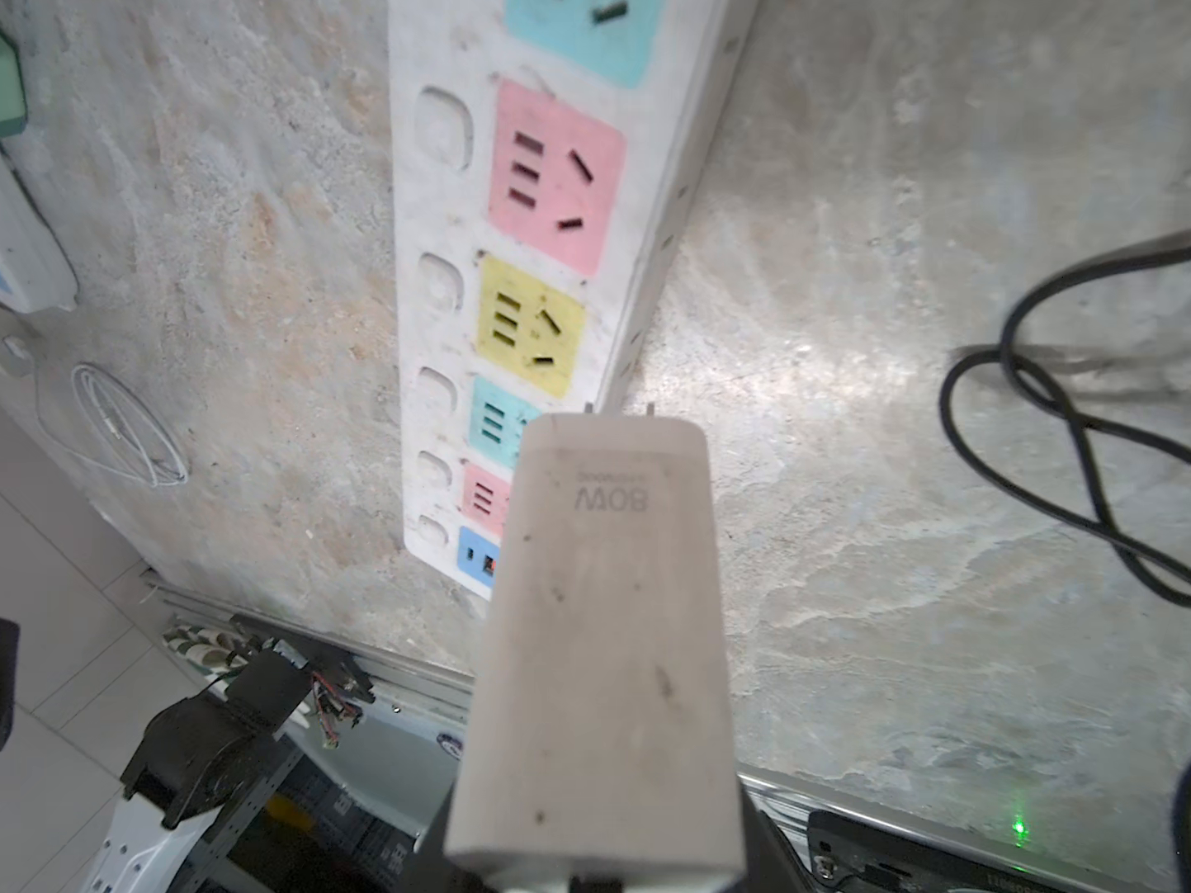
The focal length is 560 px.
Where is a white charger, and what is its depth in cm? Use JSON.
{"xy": [597, 781], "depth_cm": 6.8}
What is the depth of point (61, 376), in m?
0.450
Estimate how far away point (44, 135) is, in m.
0.273
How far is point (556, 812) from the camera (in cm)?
6.6
